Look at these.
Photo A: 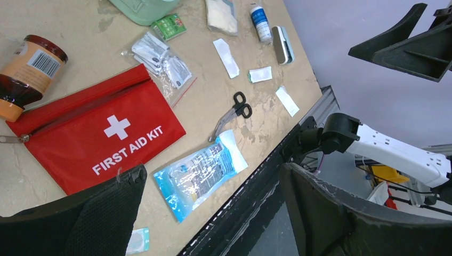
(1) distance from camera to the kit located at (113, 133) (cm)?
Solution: 32 cm
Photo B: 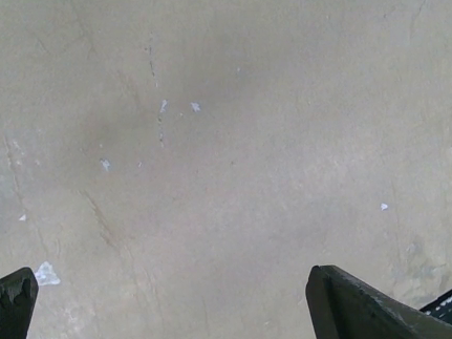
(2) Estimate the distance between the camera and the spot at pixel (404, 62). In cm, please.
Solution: 34 cm
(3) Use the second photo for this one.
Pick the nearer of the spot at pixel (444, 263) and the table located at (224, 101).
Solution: the table located at (224, 101)
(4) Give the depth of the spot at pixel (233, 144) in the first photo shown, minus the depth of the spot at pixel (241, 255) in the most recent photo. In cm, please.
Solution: 13 cm
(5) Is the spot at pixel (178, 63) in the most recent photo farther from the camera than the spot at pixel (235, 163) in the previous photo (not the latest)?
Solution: no
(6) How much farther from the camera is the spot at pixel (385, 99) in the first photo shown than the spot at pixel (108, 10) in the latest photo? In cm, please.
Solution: 43 cm
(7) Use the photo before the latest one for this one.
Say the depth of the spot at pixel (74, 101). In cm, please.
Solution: 30 cm
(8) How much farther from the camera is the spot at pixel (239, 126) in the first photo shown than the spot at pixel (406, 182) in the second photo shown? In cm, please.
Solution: 15 cm
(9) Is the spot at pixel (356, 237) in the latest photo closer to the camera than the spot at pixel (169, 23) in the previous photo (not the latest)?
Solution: yes
